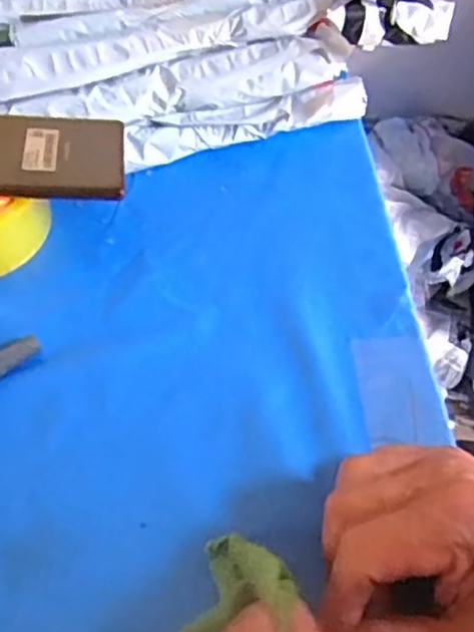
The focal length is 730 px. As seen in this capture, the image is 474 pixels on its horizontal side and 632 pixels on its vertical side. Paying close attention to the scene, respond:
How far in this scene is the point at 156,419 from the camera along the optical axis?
1.358 ft

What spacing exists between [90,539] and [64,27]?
0.359 metres

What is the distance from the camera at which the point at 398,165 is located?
1021mm

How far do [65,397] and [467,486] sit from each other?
22.0 centimetres

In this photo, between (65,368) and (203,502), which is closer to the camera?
(203,502)

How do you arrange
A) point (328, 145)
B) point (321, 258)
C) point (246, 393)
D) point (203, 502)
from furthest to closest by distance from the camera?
point (328, 145), point (321, 258), point (246, 393), point (203, 502)

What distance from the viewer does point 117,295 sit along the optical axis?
18.31 inches

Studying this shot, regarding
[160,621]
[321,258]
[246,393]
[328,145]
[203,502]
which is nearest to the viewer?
[160,621]

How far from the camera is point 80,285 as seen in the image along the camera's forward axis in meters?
0.469

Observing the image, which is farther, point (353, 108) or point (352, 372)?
point (353, 108)

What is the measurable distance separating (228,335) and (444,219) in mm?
695

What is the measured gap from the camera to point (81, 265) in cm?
48.0

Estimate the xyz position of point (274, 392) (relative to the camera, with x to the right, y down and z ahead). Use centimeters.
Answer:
(2.1, 4.2, 42.2)

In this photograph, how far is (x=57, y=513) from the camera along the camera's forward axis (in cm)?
38.2

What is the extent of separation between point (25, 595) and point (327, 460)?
157 millimetres

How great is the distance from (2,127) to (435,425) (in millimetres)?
329

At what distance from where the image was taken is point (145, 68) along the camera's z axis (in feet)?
1.689

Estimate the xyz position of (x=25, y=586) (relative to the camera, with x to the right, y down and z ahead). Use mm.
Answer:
(-98, 123, 363)

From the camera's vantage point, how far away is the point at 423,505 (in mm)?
315

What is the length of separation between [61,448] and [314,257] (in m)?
0.196

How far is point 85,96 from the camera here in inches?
20.10

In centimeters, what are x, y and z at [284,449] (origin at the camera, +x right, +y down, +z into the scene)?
(2.5, 6.9, 40.0)
